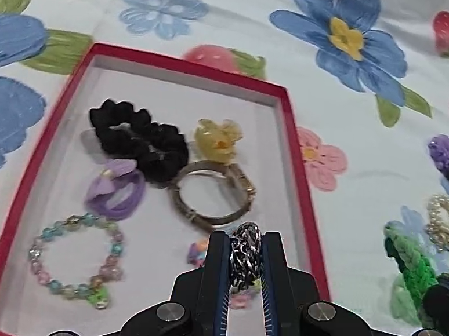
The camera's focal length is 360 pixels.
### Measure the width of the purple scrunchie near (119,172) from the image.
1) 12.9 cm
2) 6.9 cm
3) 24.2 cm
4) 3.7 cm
4

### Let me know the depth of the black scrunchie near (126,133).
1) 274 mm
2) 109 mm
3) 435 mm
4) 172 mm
1

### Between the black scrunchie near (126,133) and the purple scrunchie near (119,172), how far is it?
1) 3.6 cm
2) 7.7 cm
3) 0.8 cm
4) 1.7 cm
1

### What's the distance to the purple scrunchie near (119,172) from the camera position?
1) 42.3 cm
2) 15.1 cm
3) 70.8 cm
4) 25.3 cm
4

